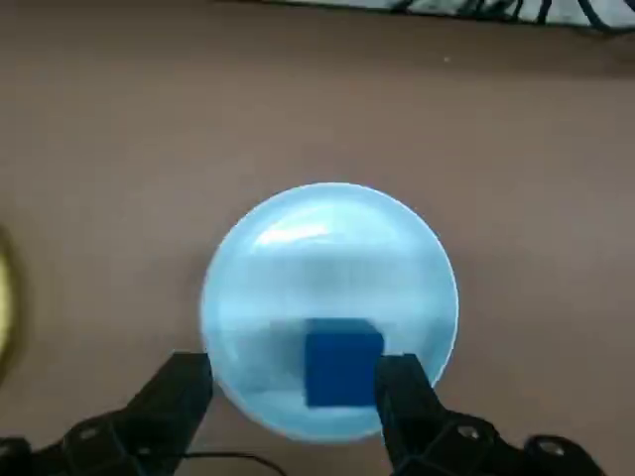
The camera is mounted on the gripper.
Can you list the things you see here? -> blue cube, light blue plate, black gripper fingers, thin dark cable, brownish surface, partial yellowish object, black-and-white patterned item
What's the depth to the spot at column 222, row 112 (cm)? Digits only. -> 29.0
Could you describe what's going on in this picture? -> A dark two-fingered gripper reaches in from the bottom of the view, with its fingers on either side of a blue cube on a light blue plate. The plate rests on a plain brownish surface. Part of a yellowish object shows at the left edge, and something white with black markings is at the top right.
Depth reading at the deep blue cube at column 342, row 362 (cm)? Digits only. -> 24.7
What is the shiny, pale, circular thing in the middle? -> a light blue plate
